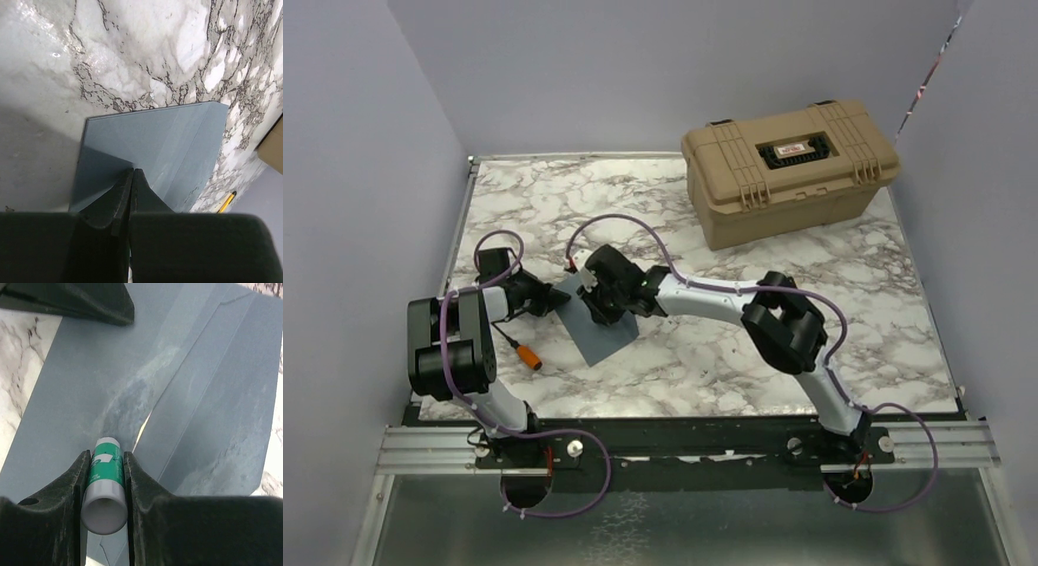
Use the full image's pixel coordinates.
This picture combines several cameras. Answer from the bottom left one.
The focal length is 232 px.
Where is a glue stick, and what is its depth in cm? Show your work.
Pixel: (104, 480)
Endpoints: (87, 485), (124, 485)
Size in the image = 124 - 87 = 37 px
Physical size ≈ 1.8 cm
Distance = focal length * physical size / size in the image = 232 * 1.8 / 37 = 11.3 cm
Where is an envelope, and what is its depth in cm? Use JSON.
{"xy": [205, 401], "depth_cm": 15.6}
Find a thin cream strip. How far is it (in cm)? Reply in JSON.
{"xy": [143, 426], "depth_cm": 16.2}
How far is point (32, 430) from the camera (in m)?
0.173
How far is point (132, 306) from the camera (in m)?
0.145
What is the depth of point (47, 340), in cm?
16.4
